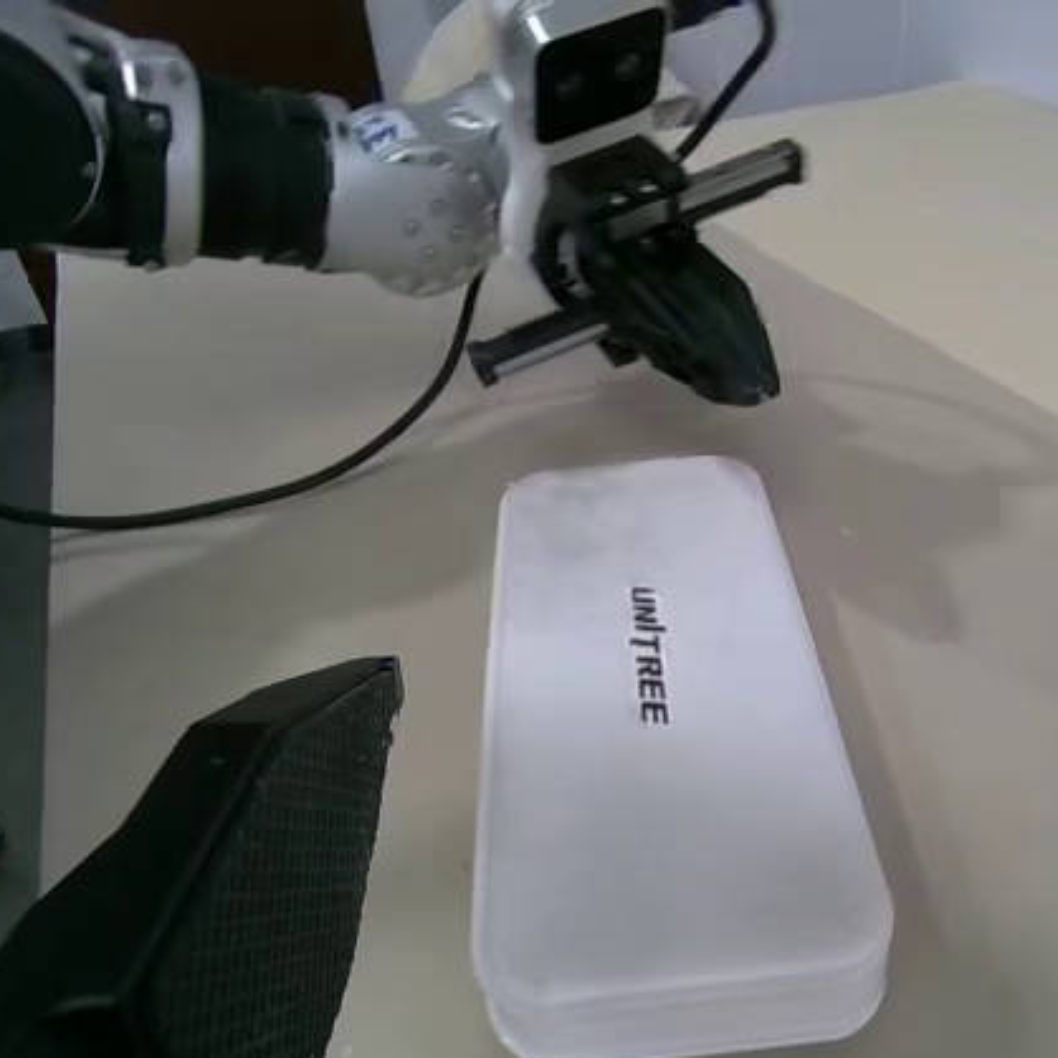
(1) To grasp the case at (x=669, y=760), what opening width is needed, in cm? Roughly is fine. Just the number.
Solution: 8
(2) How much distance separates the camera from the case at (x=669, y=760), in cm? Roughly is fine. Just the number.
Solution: 23
